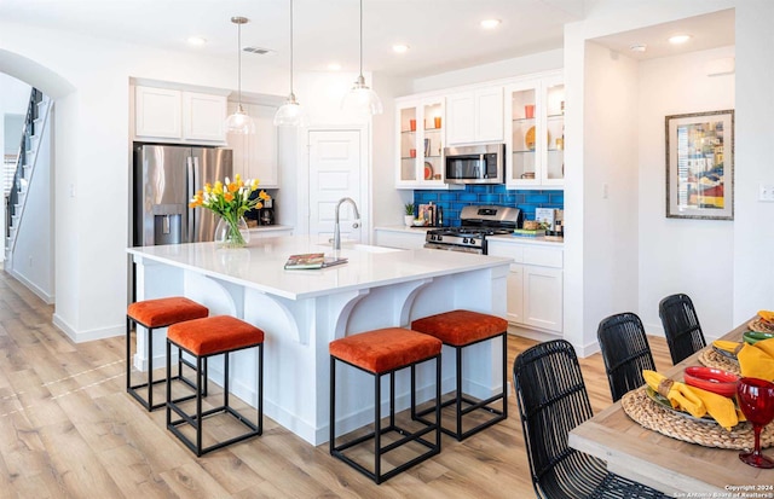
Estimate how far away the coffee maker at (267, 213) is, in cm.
641.0
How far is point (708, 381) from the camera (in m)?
1.433
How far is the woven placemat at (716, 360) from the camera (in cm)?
172.0
